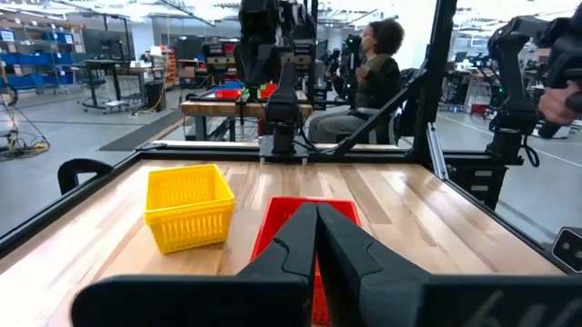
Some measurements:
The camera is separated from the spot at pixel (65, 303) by 32 centimetres.
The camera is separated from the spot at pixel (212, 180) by 53 centimetres.
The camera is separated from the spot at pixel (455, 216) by 53 centimetres.
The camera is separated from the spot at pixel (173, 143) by 86 centimetres.
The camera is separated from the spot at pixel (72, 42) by 469 centimetres.
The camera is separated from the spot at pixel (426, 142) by 76 centimetres.
